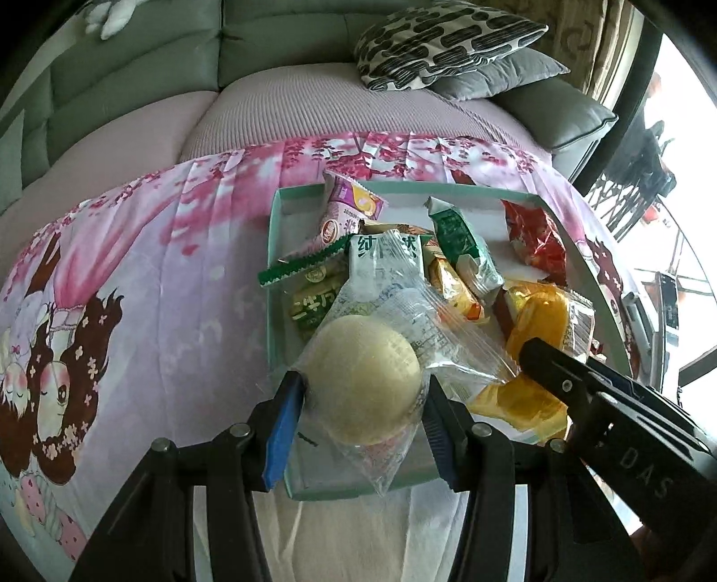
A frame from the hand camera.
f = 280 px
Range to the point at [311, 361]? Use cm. 11
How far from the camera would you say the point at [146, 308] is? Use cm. 18
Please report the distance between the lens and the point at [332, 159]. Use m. 0.29
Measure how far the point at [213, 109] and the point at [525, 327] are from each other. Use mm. 645
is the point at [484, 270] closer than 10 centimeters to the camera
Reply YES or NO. NO
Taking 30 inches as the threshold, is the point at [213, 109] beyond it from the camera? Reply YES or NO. NO
